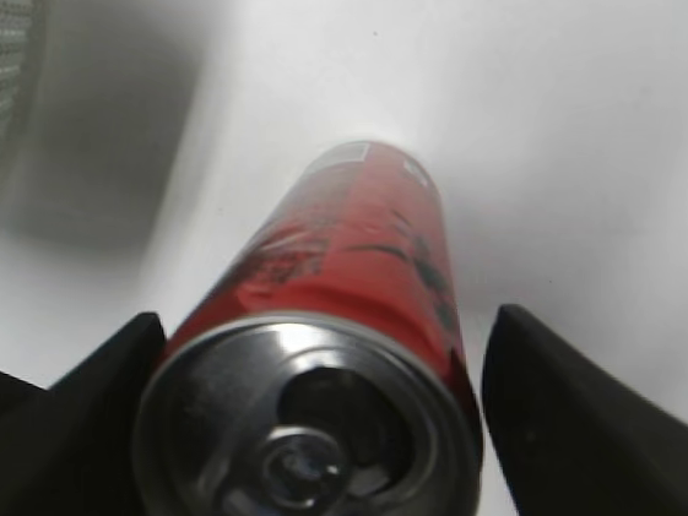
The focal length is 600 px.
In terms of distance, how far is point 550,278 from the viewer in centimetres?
22.4

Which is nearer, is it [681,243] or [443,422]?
[443,422]

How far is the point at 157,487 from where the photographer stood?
0.094 m

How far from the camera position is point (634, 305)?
0.734ft

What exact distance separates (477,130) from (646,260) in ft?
0.251

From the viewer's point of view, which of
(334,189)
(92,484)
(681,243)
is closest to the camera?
(92,484)

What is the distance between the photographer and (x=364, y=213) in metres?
0.125

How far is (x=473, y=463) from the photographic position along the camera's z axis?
0.089m

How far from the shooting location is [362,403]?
8.6 centimetres

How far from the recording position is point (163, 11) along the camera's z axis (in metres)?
0.206

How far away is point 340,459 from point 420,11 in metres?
0.158

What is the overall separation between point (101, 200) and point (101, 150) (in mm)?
20

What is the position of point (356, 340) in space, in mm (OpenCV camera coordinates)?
(2, 11, 82)

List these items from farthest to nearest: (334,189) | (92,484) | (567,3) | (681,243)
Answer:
1. (681,243)
2. (567,3)
3. (334,189)
4. (92,484)

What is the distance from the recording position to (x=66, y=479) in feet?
0.247

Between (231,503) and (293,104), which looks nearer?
(231,503)

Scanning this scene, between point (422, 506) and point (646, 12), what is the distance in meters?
0.173

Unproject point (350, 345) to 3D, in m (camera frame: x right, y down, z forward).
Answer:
(0.001, 0.012, 0.083)

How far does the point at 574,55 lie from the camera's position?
0.646 ft

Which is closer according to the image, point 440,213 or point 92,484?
point 92,484

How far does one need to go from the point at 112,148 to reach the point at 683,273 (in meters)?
0.213

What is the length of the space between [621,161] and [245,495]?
172 millimetres

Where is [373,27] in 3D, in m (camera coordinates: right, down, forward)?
(0.010, -0.078, 0.200)
